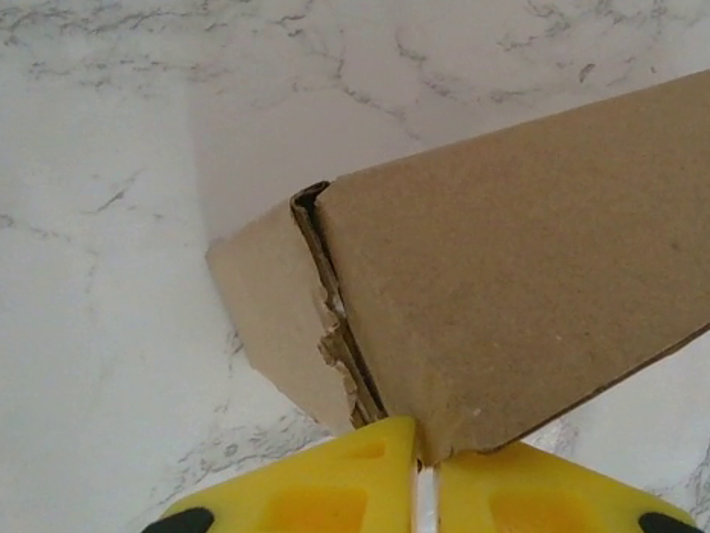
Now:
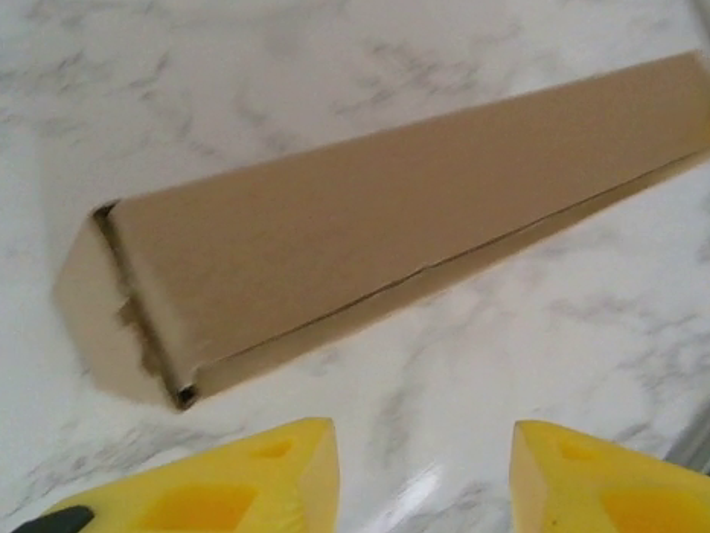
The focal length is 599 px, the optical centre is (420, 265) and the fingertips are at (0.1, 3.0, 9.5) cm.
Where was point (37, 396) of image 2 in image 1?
[188, 376]
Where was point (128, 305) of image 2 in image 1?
[337, 333]
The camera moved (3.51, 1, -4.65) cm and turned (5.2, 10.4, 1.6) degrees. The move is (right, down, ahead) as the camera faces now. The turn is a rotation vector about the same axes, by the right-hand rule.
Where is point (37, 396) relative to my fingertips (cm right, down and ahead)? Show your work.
Same point in image 1: (188, 376)
Lens distortion: small
Without the rotation = (188, 376) rotated by (-5.2, -10.4, -1.6) degrees = (49, 456)
Parallax in y = 456 - 396 = 60 px
Pixels from centre = 456 - 265 = 191 px
Depth = (focal length * move down - pixels from centre * move ahead) / parallax = (599 * 1 - 191 * (-4.65)) / 60 = (599 - (-888.15)) / 60 = 1487.15 / 60 = 24.8 cm
Right of the camera ≈ -16.1 cm
Down from the camera ≈ 5.5 cm
From the fingertips = (right, down, depth) - fingertips = (-16.1, 5.5, 24.8) - (0.1, 3.0, 9.5) = (-16.2, 2.5, 15.3) cm
Is that point where the fingertips would close? no
